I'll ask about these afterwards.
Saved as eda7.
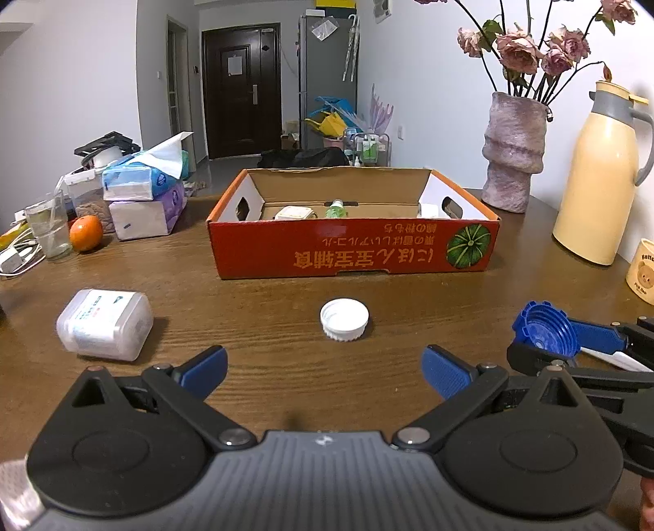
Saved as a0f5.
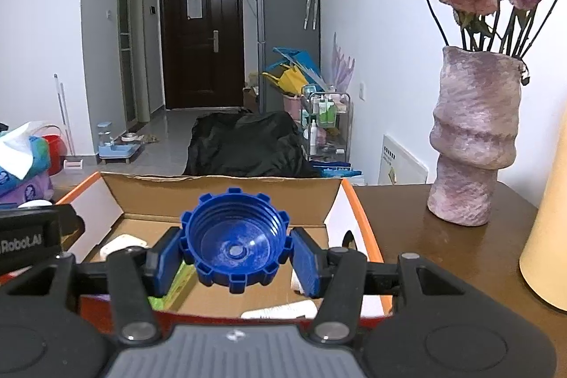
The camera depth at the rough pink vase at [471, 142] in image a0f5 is 34 centimetres.
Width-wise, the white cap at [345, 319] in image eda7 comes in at 4 centimetres.
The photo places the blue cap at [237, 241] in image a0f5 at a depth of 15 centimetres.
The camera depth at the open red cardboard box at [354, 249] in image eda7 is 32 centimetres.
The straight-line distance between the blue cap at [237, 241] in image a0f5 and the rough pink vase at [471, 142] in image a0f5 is 35 centimetres.
